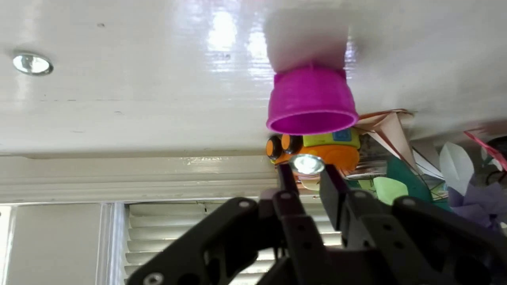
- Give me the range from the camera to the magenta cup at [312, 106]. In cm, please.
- 16.3cm
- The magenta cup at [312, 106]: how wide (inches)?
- 2.0in
